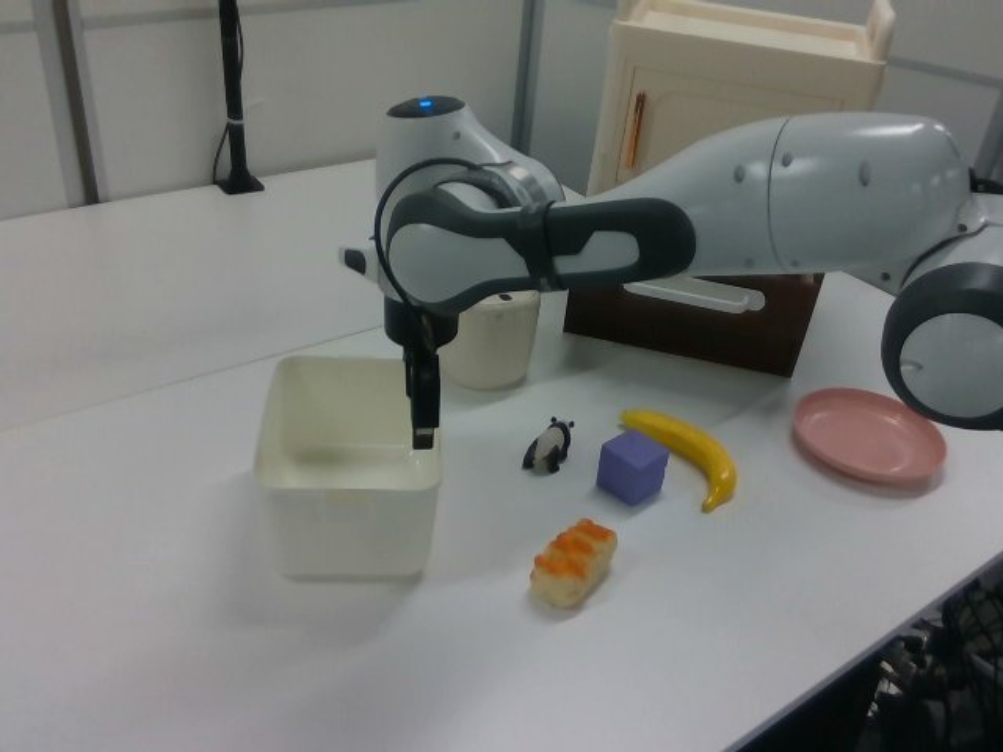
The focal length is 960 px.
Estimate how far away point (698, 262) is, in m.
0.67
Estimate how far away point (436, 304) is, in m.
0.76
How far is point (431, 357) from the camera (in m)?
0.94
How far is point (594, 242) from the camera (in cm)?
67.7
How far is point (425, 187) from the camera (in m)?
0.83
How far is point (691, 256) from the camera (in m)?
0.67
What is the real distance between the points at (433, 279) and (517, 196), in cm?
10.6
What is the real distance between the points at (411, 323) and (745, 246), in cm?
36.2
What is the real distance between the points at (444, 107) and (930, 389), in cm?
45.4
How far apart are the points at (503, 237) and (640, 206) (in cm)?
10.6
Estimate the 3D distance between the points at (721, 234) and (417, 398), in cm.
37.3
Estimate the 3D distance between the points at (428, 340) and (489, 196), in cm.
20.7
